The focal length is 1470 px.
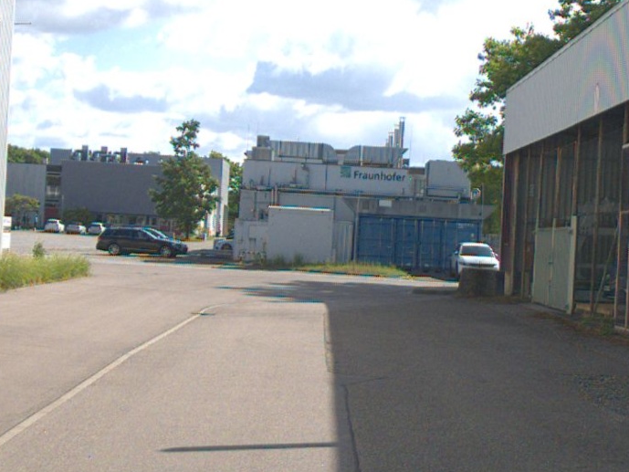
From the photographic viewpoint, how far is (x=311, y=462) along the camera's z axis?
33.7ft

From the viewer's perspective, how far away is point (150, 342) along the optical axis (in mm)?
21186

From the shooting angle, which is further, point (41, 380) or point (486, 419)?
point (41, 380)

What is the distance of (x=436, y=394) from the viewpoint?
14964 mm

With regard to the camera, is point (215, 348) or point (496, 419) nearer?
point (496, 419)

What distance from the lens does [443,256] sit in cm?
7080

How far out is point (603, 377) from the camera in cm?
1727

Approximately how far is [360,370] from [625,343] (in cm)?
686

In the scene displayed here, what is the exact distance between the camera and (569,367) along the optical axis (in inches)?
731

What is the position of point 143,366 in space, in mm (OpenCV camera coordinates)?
(-2017, 1469, 17436)

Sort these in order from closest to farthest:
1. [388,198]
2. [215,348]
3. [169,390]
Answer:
[169,390] → [215,348] → [388,198]

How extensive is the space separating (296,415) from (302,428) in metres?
0.78

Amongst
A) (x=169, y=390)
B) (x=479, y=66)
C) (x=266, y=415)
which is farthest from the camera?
(x=479, y=66)

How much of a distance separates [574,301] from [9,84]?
18.5 meters

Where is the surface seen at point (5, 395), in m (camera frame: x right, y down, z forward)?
(-2.89, 1.43, 13.84)

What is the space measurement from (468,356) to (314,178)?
5761 centimetres

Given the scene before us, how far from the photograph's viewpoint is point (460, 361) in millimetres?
18981

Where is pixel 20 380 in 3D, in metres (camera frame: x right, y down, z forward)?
(-3.03, 1.42, 15.23)

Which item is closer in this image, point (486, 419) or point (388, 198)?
point (486, 419)

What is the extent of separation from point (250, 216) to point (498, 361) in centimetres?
5795

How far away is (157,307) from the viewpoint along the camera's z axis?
103ft

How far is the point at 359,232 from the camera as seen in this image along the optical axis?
70.8 metres

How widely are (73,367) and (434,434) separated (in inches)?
246
